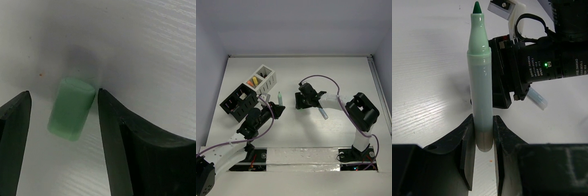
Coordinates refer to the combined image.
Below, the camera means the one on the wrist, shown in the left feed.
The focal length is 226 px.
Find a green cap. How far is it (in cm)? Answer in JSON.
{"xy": [71, 109], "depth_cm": 14.6}
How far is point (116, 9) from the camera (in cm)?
13.3
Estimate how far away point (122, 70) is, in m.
0.143
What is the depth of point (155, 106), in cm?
14.4
